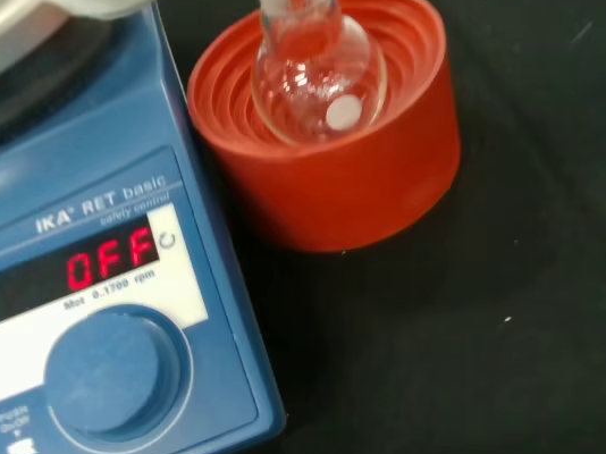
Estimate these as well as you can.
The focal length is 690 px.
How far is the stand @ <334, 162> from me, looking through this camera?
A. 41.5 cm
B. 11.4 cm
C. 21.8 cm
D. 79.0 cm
C. 21.8 cm
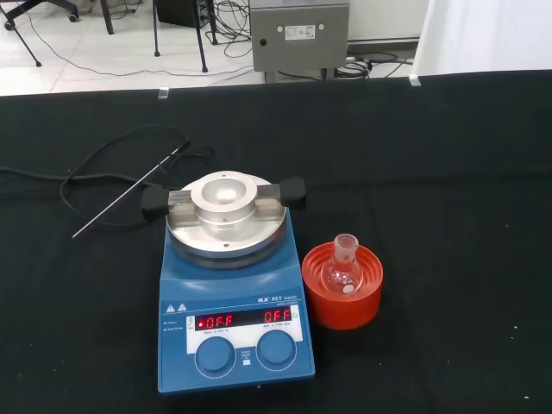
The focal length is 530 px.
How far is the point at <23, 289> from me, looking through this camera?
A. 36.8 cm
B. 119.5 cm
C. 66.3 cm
C. 66.3 cm
